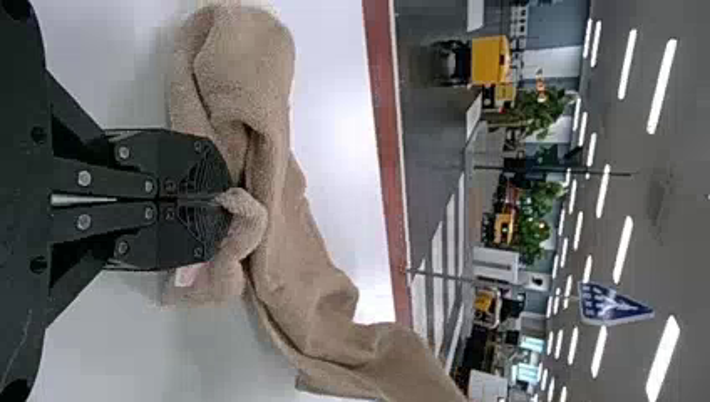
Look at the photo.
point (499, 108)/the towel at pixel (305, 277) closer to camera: The towel at pixel (305, 277)
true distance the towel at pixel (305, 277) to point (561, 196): 12.65m
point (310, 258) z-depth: 0.42m
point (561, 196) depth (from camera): 11.25m
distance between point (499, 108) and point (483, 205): 2.26m
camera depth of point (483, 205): 8.65m
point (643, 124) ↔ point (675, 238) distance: 2.42m
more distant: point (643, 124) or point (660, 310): Point (643, 124)
